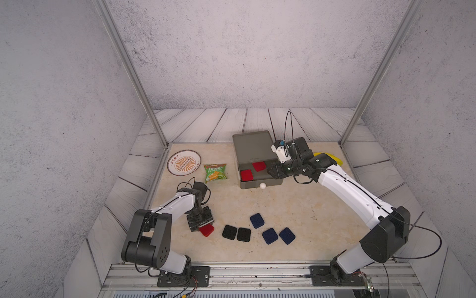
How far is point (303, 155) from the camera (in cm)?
61.2
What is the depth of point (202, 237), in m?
0.850
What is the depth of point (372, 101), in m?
0.989
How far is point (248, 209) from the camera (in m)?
0.940
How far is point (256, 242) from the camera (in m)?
0.838
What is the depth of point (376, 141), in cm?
96.0
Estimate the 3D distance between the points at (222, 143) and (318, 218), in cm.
71.9
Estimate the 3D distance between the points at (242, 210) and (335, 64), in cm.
83.9
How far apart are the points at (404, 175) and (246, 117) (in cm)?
81.3
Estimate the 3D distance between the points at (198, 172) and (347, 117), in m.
0.945
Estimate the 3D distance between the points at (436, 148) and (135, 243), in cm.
98.7
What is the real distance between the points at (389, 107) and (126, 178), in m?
1.260
